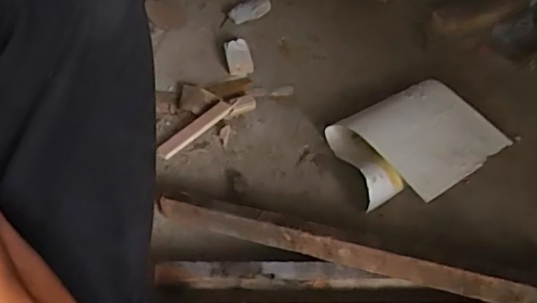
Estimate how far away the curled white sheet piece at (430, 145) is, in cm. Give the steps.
Endpoints: (366, 211), (502, 133)
True size ≈ 21.5 cm
Size in pixels = √((502 − 366)² + (211 − 133)²) = 157 px
Focal length ≈ 540 px
Depth = focal length × true size ÷ size in pixels = 540 × 21.5 ÷ 157 = 73.9 cm
